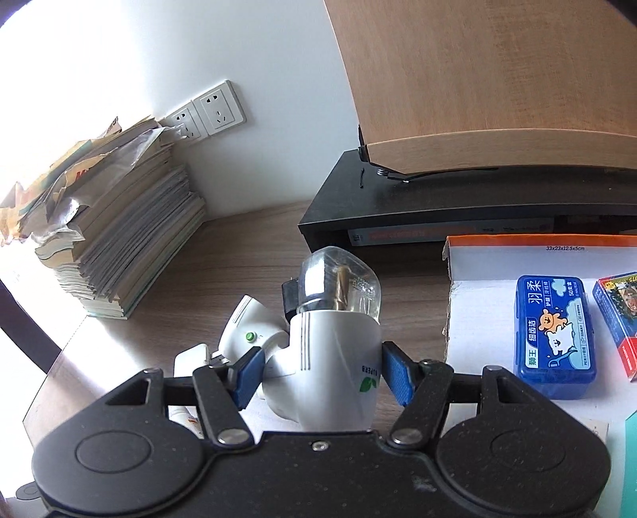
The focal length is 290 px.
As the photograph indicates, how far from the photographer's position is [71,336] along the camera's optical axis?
46.6 centimetres

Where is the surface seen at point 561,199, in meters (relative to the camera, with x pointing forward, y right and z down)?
(0.177, 0.198, -0.065)

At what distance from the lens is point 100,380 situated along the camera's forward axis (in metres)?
0.327

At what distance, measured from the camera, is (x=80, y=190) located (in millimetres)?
311

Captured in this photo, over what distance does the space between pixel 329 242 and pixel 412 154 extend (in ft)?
0.397

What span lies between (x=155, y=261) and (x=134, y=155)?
195 mm

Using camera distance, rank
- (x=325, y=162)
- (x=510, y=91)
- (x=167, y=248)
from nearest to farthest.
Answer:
(x=510, y=91) < (x=325, y=162) < (x=167, y=248)

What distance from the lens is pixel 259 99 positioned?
40.5 centimetres

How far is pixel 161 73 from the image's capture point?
0.401 metres

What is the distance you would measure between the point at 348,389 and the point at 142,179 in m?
0.534

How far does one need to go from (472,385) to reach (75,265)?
1.640 ft

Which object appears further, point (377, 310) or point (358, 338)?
point (377, 310)

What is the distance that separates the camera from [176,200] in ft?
1.735

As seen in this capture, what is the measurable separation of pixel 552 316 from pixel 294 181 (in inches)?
17.27

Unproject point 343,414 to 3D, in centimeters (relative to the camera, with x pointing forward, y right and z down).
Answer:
(10.9, 0.9, 5.4)

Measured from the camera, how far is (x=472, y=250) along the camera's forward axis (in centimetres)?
22.6

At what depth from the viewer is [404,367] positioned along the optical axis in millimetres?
101

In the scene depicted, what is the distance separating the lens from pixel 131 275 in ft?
1.392

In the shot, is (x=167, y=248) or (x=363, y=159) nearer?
(x=363, y=159)

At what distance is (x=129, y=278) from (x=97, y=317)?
16.6 cm

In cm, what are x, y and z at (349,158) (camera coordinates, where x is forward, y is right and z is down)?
(36.9, 4.0, -15.8)

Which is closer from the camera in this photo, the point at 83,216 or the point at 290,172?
the point at 83,216

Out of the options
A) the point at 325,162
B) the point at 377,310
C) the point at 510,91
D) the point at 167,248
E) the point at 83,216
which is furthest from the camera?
the point at 167,248
